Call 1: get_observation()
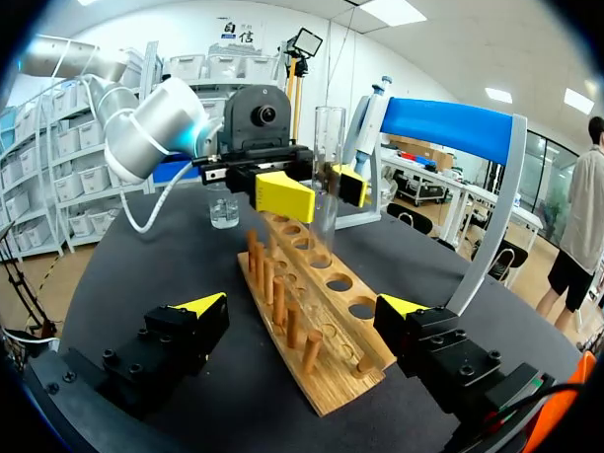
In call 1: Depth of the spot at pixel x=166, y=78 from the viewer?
Approximately 122.2 centimeters.

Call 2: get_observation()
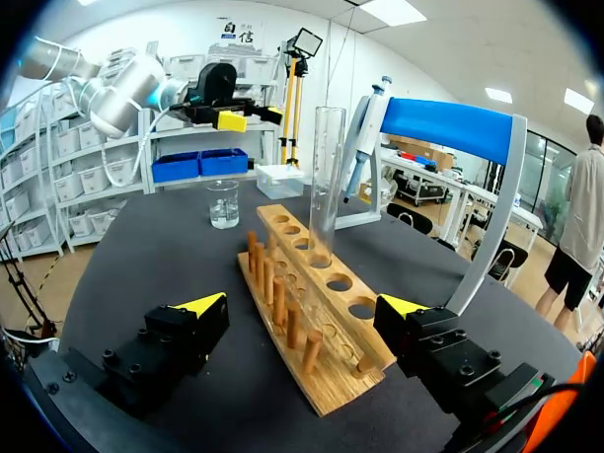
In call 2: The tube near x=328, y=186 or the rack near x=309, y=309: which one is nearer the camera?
The tube is closest.

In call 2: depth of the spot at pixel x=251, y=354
Maybe 17.3 centimeters.

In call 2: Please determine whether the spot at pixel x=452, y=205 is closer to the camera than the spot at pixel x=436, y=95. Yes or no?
yes

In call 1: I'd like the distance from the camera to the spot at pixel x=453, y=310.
18.7 centimeters or so.

